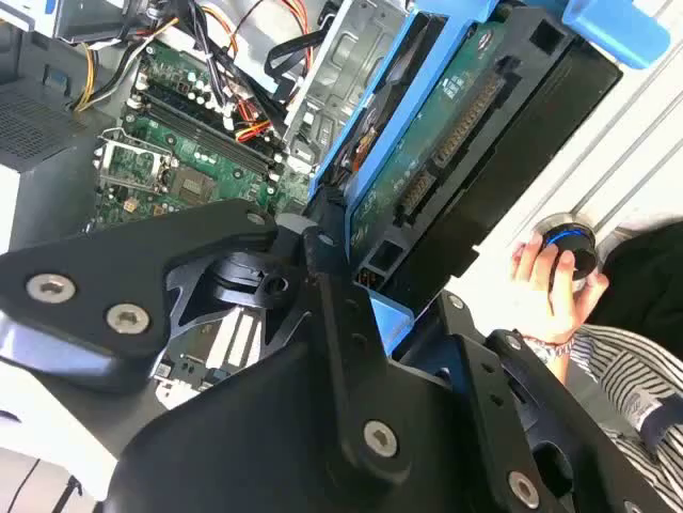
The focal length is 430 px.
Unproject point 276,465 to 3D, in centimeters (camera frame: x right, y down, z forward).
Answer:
(-0.9, 3.0, 5.9)

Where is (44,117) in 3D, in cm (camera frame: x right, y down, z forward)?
(-26.6, -12.4, 37.7)

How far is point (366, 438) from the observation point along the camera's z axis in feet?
0.20

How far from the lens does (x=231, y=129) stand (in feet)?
1.21

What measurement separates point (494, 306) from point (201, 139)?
0.41 m

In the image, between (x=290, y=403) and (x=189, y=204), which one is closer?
(x=290, y=403)

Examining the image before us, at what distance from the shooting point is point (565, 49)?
0.300 feet

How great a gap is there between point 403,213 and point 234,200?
0.05 m

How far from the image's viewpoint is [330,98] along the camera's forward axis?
0.29 metres

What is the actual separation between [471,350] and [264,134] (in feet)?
1.23

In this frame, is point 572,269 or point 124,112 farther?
point 572,269

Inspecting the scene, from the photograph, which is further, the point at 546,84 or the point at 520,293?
the point at 520,293

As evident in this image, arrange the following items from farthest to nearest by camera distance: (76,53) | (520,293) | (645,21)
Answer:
(520,293) > (76,53) > (645,21)

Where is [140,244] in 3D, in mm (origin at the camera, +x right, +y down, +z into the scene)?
(-38, -2, 81)

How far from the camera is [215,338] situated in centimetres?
49.4

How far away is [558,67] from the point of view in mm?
93

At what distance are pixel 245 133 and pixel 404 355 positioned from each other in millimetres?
295

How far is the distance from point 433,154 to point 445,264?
0.100 feet

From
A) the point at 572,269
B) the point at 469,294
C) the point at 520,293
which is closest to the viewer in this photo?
the point at 572,269

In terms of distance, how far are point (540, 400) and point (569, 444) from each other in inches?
0.44

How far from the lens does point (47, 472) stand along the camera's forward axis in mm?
1297

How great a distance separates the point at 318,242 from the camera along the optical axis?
0.12 meters

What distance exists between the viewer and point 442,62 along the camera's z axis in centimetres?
12.5
